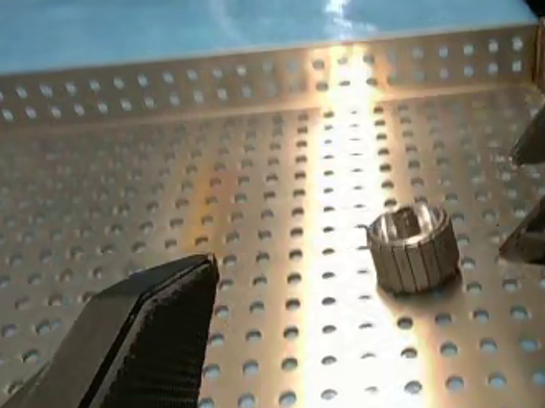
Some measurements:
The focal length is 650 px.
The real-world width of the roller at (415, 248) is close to 3.4 centimetres.
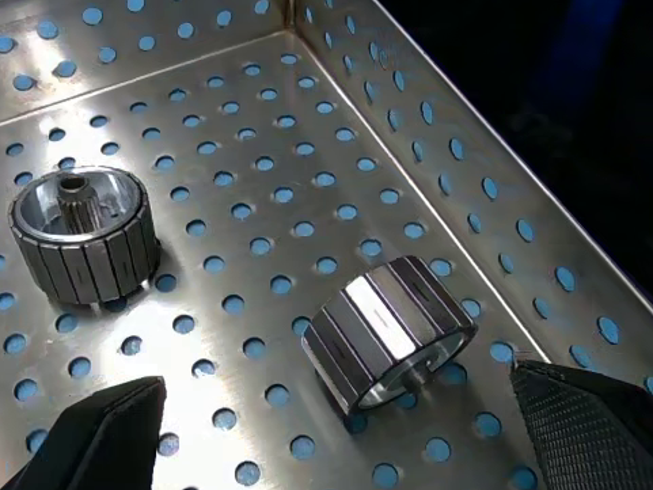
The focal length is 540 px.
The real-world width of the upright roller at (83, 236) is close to 3.5 centimetres.
